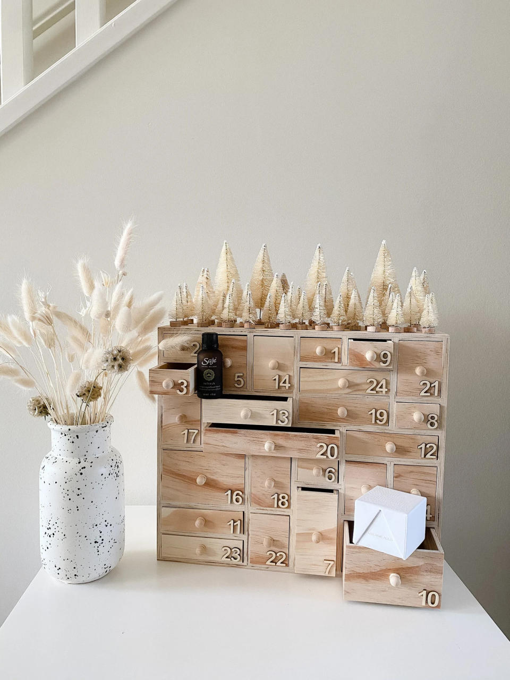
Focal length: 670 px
Input: Where along the depth axis is the white vase at <81, 503>, counting from the camera? Reply in plain English.
Output: The range from the camera to the white vase at <81, 503> is 35.2 in.
Input: The wooden advent calendar at <303, 454> is how far from the camera? Reply in plain English.
Output: Seen from the camera, the wooden advent calendar at <303, 454> lies at a depth of 35.7 in.
Input: Could you check if the spot at pixel <222, 529> is closer to the camera than 20 in?
Output: no
